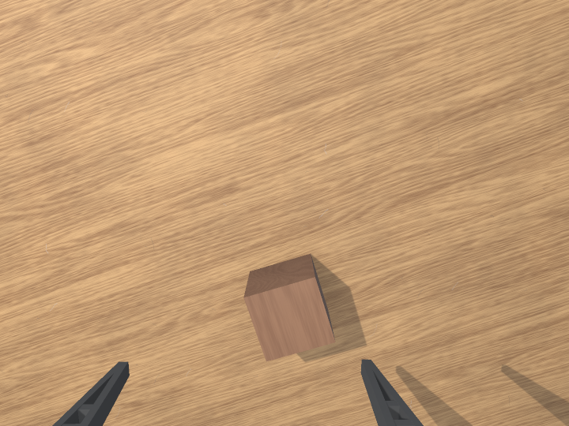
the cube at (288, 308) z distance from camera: 36 centimetres.
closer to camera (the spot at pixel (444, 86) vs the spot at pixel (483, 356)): The spot at pixel (444, 86).
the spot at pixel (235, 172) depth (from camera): 40 centimetres.
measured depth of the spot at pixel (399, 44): 38 centimetres.
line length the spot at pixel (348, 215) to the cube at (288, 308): 11 centimetres.
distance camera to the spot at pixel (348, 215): 41 centimetres.
